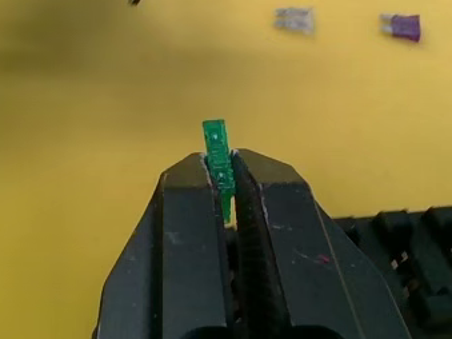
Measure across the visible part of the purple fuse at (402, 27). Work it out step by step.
Actual size: about 1.9 cm
Endpoints: (381, 27), (420, 28)
Size in the image = sqrt((420 - 381)^2 + (28 - 27)^2) = 39 px
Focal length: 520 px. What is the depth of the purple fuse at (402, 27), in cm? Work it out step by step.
Distance from the camera = focal length * actual size / size in the image = 520 * 1.9 / 39 = 25.3 cm
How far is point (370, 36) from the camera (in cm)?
26.2
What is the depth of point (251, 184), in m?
0.083
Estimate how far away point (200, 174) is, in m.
0.082
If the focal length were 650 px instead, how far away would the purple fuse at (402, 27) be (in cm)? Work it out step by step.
Distance from the camera = focal length * actual size / size in the image = 650 * 1.9 / 39 = 31.7 cm
